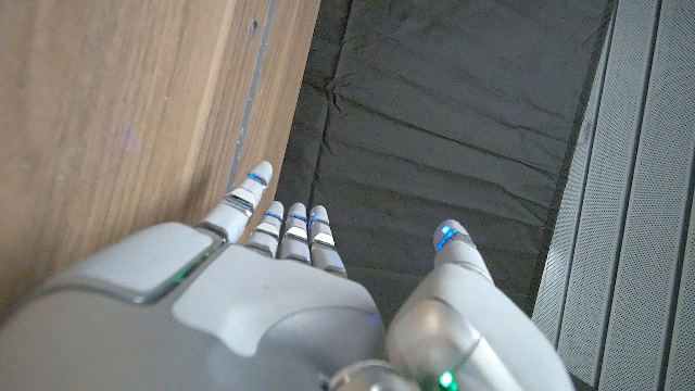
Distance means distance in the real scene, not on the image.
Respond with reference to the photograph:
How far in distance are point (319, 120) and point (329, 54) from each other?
15.5 cm

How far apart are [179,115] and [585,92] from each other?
1.072 m

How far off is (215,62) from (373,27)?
0.598 m

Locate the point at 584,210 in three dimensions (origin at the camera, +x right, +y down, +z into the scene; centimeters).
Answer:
(133.4, 4.5, 132.7)

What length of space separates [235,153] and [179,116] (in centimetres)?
9.7

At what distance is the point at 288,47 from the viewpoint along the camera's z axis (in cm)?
34.3

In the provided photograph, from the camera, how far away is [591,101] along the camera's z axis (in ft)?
4.521

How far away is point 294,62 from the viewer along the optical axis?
40.7 centimetres

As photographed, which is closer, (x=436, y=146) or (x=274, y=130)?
(x=274, y=130)

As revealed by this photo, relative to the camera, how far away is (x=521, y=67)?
0.717m

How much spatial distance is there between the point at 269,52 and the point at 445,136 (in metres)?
0.560

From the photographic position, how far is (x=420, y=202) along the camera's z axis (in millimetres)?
678

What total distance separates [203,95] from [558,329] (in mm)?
1898

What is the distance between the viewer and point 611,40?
1.360m

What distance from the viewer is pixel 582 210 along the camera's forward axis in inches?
52.63

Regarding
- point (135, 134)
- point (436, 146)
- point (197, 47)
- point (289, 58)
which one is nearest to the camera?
point (135, 134)

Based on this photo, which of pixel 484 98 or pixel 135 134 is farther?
pixel 484 98

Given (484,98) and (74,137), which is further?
(484,98)

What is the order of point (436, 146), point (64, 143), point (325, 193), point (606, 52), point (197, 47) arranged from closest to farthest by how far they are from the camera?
point (64, 143)
point (197, 47)
point (325, 193)
point (436, 146)
point (606, 52)

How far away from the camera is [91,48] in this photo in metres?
0.087

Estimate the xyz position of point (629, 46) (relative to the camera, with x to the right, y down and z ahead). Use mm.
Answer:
(1504, -753, 1266)

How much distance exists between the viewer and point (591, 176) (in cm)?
132.6

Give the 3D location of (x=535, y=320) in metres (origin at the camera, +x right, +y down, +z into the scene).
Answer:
(1.180, 0.675, 1.471)
